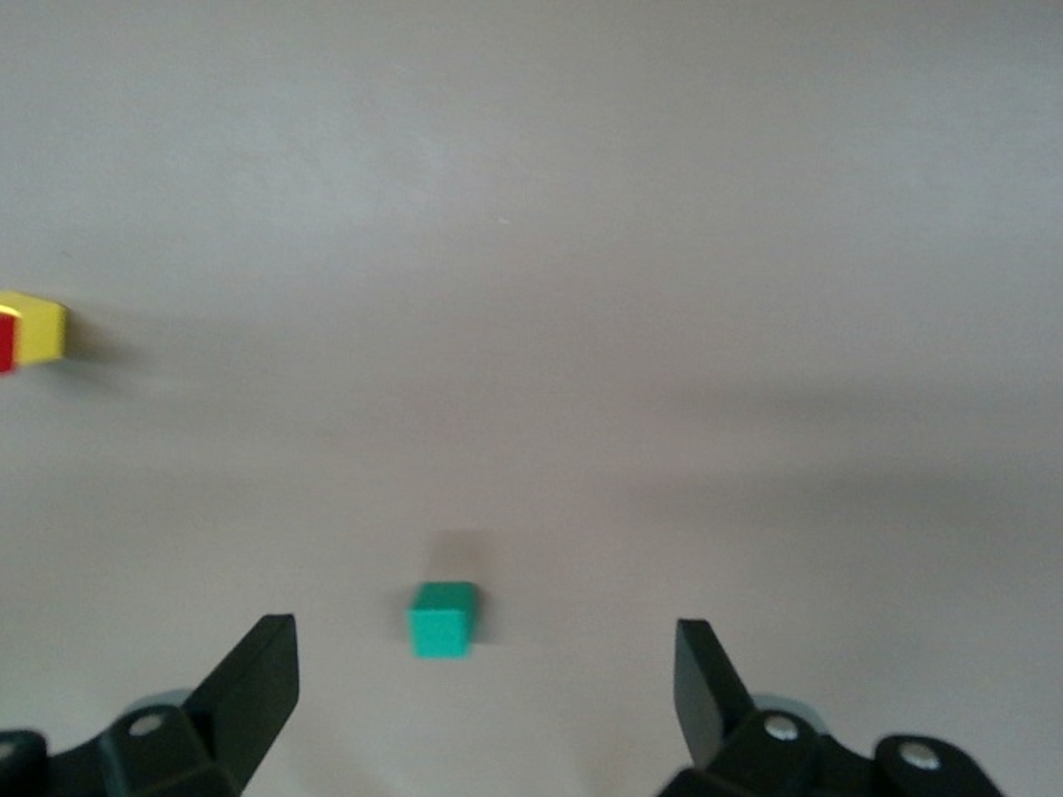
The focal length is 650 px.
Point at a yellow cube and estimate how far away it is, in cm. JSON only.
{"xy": [37, 326], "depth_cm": 55.0}
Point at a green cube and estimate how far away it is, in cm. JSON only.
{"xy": [442, 620], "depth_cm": 55.2}
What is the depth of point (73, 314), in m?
0.57
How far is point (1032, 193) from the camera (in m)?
0.48
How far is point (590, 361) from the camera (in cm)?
54.2
